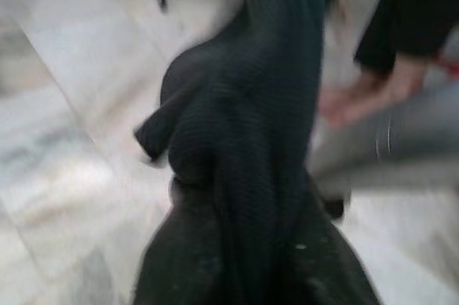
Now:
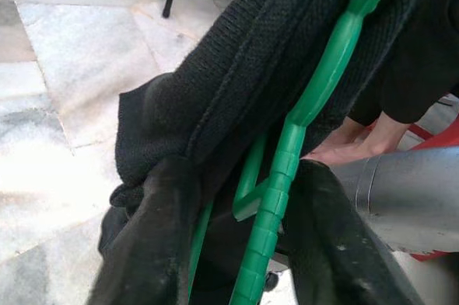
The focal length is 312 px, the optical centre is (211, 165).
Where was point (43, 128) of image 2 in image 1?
[76, 143]
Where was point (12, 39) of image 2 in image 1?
[30, 67]
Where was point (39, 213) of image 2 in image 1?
[89, 220]
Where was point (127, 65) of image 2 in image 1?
[138, 67]
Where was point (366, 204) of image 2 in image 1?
[385, 151]
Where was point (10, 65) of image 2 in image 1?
[34, 92]
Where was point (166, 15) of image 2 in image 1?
[164, 10]
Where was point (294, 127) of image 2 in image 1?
moved
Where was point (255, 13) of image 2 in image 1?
moved
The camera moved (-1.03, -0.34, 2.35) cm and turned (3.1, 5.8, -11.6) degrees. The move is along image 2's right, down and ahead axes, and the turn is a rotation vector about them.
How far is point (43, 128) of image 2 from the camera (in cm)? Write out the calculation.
In image 1: (76, 143)
Lens distortion: small
With the camera's turn undone = (76, 143) rotated by (-3.1, -5.8, 11.6) degrees = (44, 128)
Shift in x = 44 − 43 = 1 px, too small to triangulate
Depth ≈ 76.7 cm
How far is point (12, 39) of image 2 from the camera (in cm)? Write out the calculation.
In image 1: (30, 67)
Lens distortion: small
With the camera's turn undone = (30, 67) rotated by (-3.1, -5.8, 11.6) degrees = (13, 41)
Shift in y = 41 − 39 = 2 px, too small to triangulate
Depth ≈ 83.5 cm
